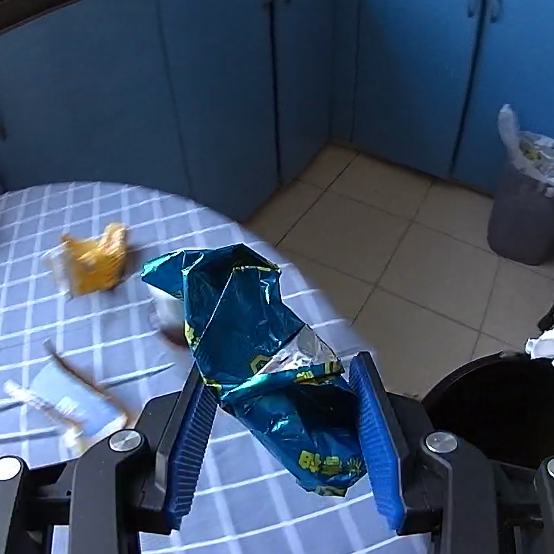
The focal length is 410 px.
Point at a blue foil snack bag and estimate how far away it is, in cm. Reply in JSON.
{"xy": [268, 368], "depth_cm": 9.9}
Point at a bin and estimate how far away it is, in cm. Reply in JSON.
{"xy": [530, 212], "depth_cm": 94.7}
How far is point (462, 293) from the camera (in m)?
1.013
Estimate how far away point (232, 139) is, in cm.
95.6
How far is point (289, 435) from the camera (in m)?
0.095
